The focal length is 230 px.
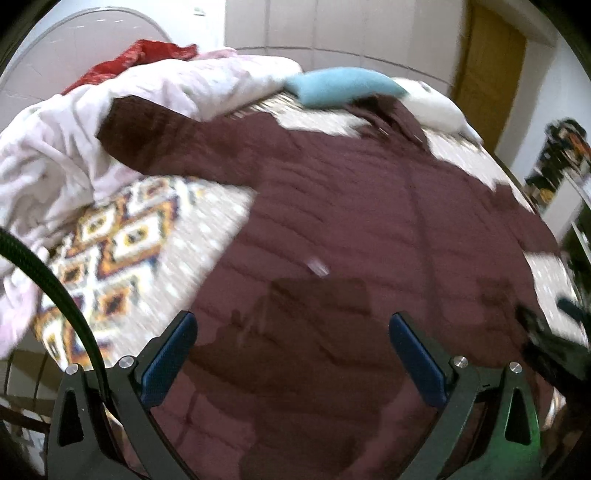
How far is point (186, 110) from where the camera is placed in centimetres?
43.2

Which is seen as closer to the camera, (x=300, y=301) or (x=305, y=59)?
(x=300, y=301)

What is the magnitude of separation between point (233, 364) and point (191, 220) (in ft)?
0.748

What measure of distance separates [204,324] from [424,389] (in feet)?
0.569

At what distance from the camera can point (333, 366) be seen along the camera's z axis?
17.5 centimetres

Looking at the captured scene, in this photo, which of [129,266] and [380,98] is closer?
[129,266]

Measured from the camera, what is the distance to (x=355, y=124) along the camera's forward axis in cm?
62.5

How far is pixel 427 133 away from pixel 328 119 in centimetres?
40.5

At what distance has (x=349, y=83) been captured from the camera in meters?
0.670

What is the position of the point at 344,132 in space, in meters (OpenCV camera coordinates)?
(0.141, -0.321, 0.570)

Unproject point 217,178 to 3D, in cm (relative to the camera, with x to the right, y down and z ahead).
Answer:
(-13.9, -12.4, 38.7)

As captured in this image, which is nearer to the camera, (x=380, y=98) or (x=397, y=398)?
(x=397, y=398)

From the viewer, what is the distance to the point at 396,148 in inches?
18.07

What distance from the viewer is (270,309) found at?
20.3 cm

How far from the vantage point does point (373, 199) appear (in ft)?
1.117

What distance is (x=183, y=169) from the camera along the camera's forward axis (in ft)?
1.337

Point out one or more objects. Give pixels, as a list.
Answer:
- rumpled pale duvet (74,148)

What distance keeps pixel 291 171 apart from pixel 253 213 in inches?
4.40
